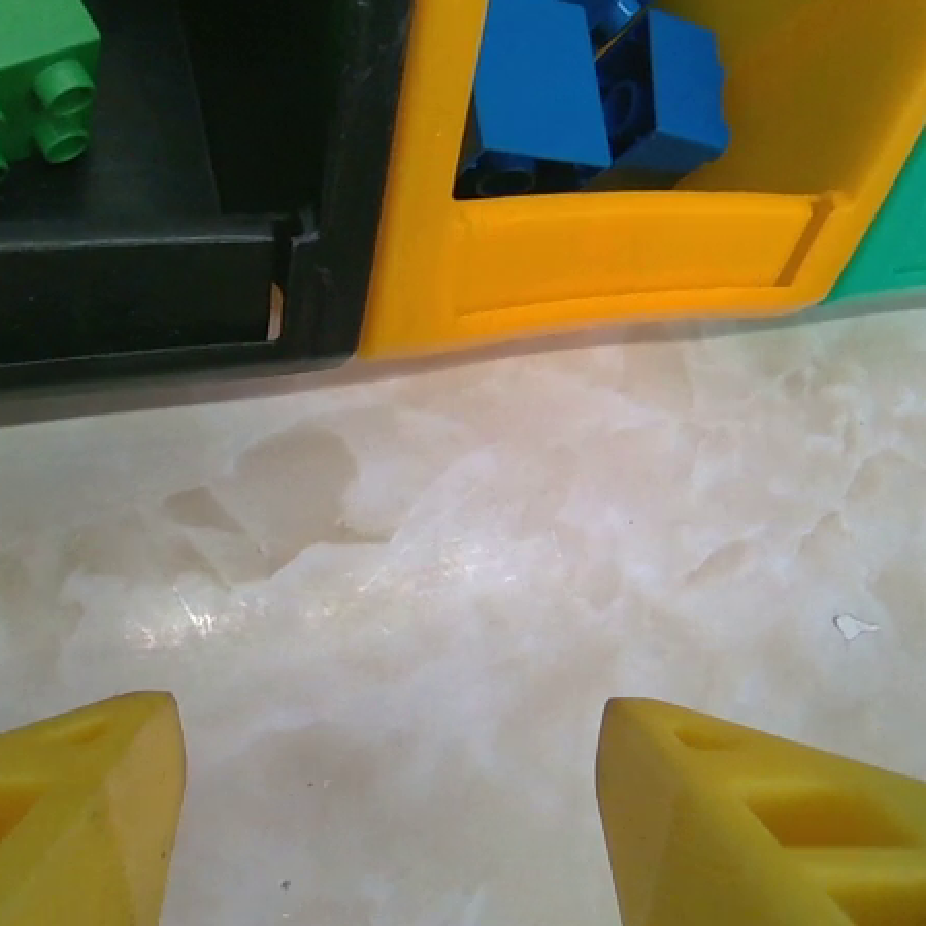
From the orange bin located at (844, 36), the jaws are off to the left as seen in the photo.
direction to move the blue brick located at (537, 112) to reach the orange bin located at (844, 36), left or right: right
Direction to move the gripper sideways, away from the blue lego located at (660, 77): left.
